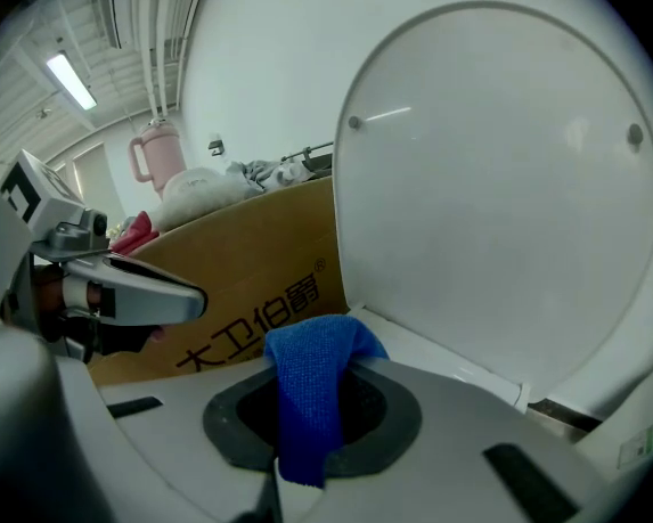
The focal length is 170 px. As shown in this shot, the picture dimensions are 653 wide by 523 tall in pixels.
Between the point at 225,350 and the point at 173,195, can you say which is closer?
the point at 173,195

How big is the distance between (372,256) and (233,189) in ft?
0.823

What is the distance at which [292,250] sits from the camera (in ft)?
1.151

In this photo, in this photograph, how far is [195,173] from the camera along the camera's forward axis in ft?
0.758

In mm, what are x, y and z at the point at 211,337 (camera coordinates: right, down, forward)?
(-217, 145, 269)

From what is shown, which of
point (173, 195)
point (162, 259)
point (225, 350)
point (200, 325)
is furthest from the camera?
point (225, 350)

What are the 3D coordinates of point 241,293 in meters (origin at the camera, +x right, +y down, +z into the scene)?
(-0.159, 0.059, 0.295)

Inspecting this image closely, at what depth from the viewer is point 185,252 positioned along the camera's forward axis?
0.207 meters

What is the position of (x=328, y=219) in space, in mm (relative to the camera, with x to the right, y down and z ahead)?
(6, -99, 397)

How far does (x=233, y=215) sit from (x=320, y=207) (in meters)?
0.187

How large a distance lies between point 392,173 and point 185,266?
309 mm

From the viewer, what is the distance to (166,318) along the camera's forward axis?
93mm

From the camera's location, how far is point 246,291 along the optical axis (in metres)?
0.302

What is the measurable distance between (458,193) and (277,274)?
1.039 ft

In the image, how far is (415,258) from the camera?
203 millimetres

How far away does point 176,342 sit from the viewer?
22.2 cm

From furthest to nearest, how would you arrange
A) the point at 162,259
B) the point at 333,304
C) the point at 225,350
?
1. the point at 333,304
2. the point at 225,350
3. the point at 162,259

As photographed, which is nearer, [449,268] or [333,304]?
[449,268]

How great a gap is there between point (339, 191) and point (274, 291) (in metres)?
0.231

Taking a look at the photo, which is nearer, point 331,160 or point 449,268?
point 449,268

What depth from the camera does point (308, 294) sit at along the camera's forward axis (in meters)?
0.411

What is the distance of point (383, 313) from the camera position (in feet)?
0.937

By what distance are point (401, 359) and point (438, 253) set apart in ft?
0.534
